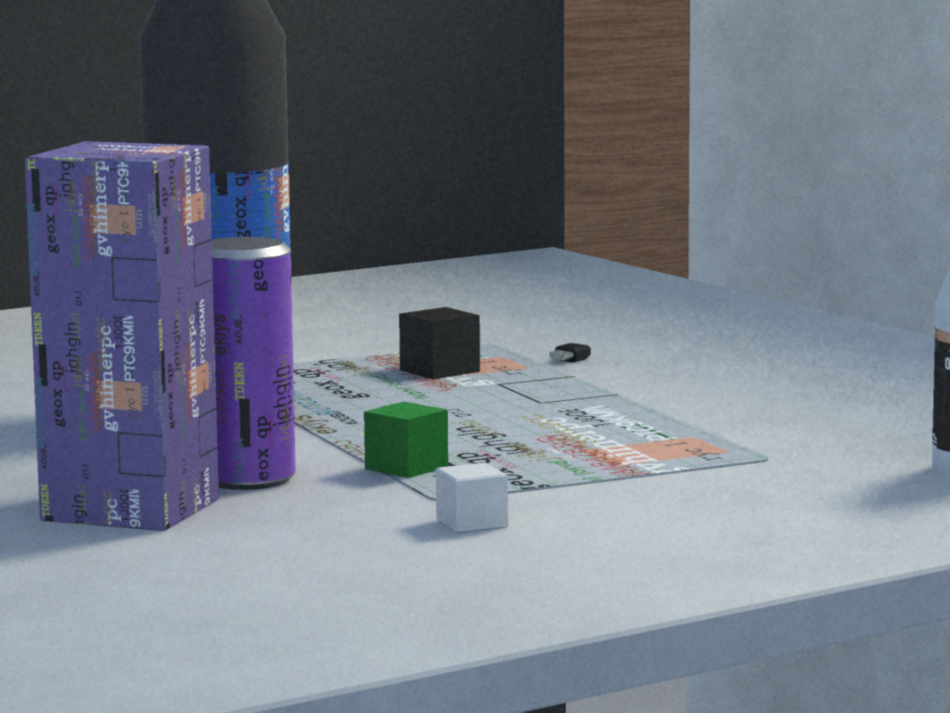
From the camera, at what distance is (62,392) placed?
1.467 metres

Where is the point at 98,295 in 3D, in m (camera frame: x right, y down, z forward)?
(-0.194, -0.031, 1.449)

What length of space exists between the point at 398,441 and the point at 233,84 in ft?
0.802

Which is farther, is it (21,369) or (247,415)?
(21,369)

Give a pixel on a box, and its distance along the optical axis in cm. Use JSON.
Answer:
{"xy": [122, 333], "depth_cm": 144.8}

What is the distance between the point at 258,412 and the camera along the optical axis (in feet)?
5.040

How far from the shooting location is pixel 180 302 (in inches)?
57.65

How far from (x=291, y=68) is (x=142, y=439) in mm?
776

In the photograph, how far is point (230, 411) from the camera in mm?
1536

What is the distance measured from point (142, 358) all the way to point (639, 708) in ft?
7.721

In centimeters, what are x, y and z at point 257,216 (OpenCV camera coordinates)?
(-13.0, -8.3, 167.1)

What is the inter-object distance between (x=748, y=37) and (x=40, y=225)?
102.1cm

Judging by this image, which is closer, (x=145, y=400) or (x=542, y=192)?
(x=145, y=400)

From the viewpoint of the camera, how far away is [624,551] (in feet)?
4.648

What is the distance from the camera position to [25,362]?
1896 millimetres

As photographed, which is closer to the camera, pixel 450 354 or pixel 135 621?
pixel 135 621

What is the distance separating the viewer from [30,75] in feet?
6.784

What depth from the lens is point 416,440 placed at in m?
1.565
